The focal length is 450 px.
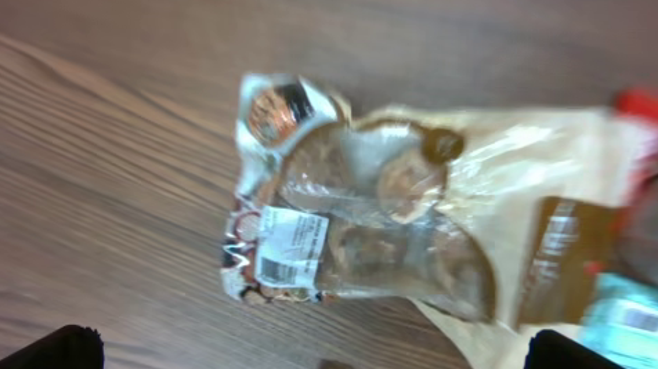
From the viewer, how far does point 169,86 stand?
0.278 metres

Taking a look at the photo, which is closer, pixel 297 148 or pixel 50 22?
pixel 297 148

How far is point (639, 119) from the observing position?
0.847 feet

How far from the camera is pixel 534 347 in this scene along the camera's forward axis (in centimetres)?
9.4

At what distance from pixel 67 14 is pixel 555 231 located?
30.9cm

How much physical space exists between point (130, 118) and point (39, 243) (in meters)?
0.111

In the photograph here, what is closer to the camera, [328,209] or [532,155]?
[532,155]

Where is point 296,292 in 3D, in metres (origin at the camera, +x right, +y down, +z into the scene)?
(-0.019, 0.063, 0.263)

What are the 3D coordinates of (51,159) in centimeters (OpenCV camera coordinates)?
(-18.4, -1.7, 29.0)

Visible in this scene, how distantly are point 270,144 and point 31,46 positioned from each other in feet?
0.570

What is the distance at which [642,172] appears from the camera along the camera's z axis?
0.265 metres

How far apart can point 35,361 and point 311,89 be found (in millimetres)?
192

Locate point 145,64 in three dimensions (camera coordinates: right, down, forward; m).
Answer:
(-0.115, -0.075, 0.277)

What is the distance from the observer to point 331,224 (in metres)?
0.253

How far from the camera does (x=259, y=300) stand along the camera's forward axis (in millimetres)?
282

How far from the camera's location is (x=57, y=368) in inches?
3.12

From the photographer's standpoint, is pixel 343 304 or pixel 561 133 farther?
pixel 343 304

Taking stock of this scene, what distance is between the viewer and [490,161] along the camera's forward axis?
0.231m

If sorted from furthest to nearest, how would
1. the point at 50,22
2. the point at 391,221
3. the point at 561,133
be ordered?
the point at 50,22 → the point at 391,221 → the point at 561,133

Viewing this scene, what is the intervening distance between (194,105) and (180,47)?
3.6cm

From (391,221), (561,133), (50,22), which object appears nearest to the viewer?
(561,133)

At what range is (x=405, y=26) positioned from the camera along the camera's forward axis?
0.264 meters
